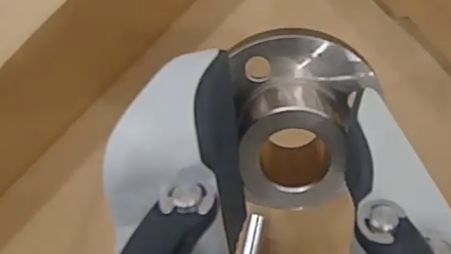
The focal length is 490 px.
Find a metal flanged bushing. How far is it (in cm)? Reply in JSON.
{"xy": [299, 83], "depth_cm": 13.5}
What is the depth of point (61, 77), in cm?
19.7
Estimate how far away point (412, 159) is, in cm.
10.9
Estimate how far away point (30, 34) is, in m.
0.166
